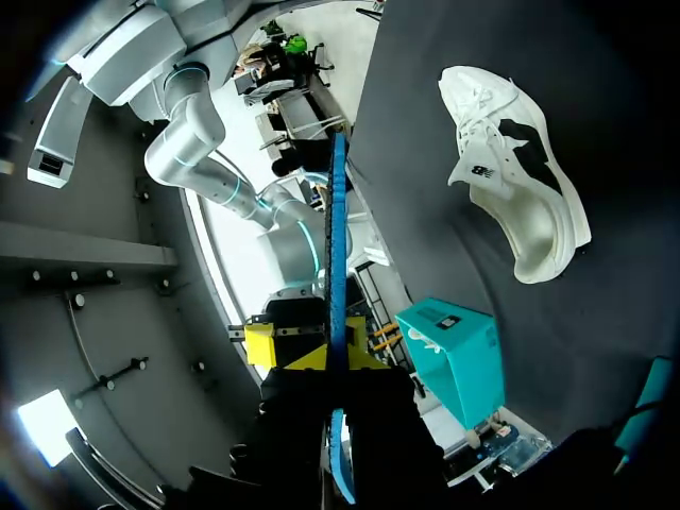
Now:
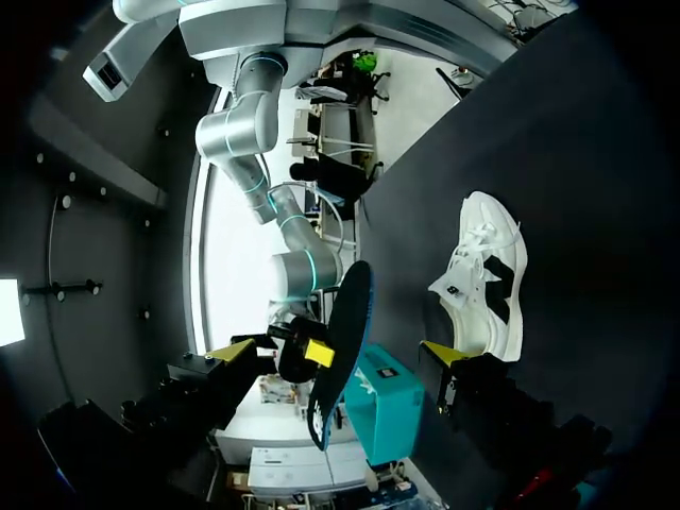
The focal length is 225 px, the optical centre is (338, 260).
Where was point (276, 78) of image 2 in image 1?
[199, 80]
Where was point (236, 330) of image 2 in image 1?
hidden
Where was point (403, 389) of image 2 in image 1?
[472, 333]
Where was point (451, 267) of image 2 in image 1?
[462, 151]
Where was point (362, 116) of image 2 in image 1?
[319, 94]
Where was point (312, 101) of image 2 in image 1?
[264, 101]
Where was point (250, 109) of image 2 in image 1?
[181, 116]
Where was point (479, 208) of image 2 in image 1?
[458, 79]
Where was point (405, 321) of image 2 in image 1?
[444, 257]
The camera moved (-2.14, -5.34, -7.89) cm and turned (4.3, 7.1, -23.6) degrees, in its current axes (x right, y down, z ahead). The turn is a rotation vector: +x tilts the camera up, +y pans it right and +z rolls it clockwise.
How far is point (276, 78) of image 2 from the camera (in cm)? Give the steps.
Same point in image 1: (199, 80)
Lens distortion: too large to triangulate
Estimated depth ≈ 39.9 cm
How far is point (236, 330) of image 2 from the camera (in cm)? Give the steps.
Same point in image 1: hidden, so can't triangulate
Estimated depth ≈ 307.4 cm
